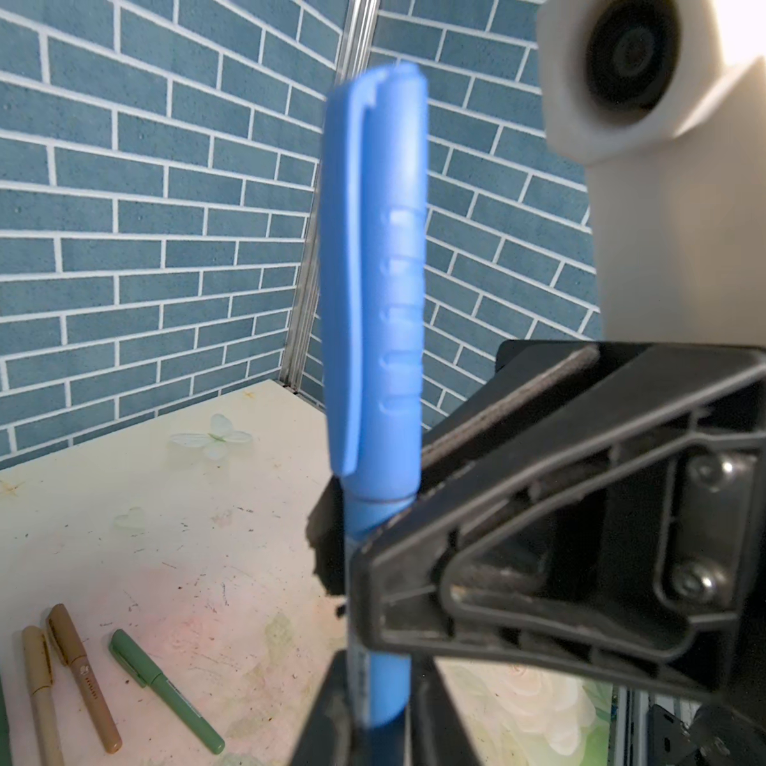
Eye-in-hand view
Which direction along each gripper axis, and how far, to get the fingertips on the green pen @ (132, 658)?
21.5 centimetres left, 26.2 centimetres down, 19.5 centimetres forward
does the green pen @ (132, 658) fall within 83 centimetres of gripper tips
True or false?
True
